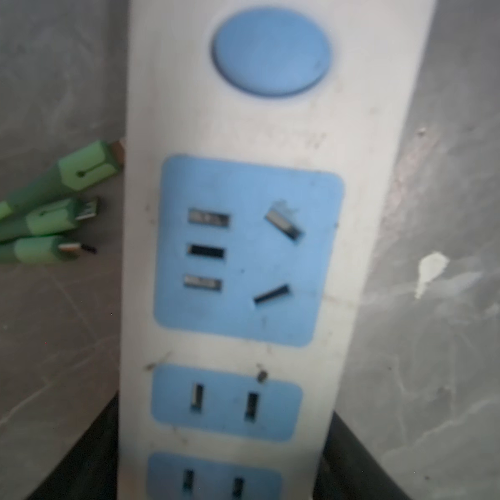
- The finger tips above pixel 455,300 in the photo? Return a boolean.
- False
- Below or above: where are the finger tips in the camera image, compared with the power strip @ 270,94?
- Below
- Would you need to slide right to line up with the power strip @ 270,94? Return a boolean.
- True
